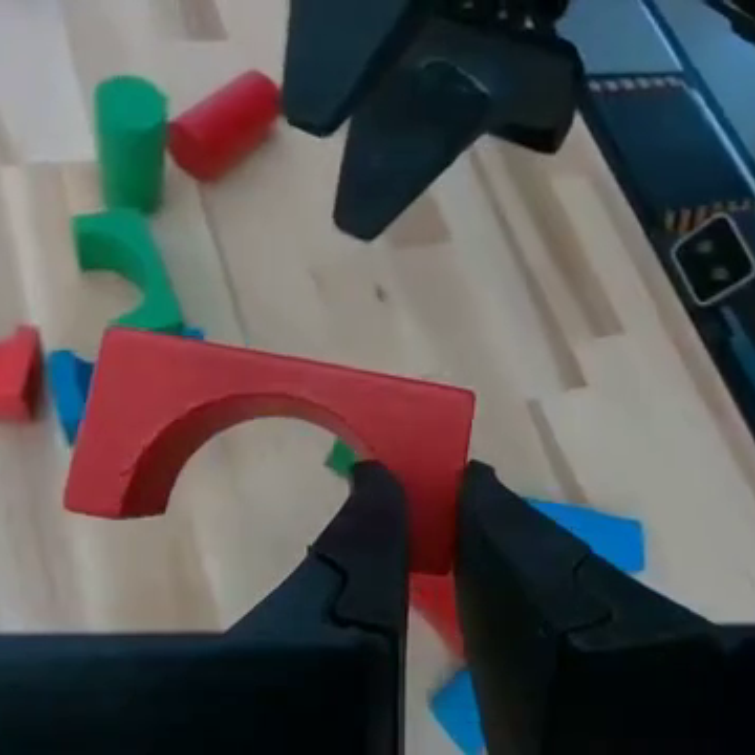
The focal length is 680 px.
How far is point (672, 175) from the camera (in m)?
1.749
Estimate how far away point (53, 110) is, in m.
0.337
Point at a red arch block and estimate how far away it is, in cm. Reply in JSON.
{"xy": [179, 386], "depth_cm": 10.7}
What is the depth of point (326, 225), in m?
0.360
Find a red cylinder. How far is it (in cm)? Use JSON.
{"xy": [217, 133], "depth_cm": 33.1}
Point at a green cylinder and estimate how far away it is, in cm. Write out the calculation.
Location: (128, 97)
Edge pixels: (97, 144), (166, 144)
Span in the image = 166 − 97 = 69 px
True span ≈ 2.8 cm
Depth = focal length × true span ÷ span in the image = 680 × 2.8 ÷ 69 = 27.6 cm
